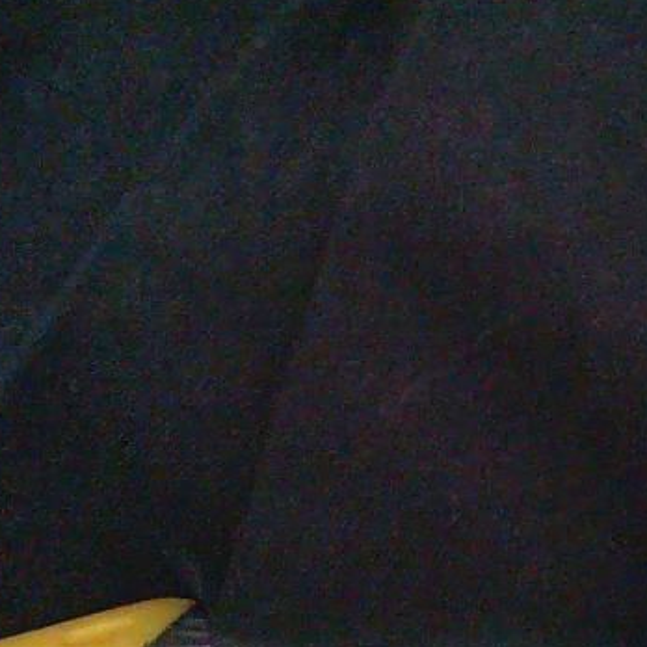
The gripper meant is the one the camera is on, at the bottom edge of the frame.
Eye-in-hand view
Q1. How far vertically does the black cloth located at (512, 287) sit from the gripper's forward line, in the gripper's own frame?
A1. 1.7 in up

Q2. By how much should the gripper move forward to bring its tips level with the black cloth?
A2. 0.3 in

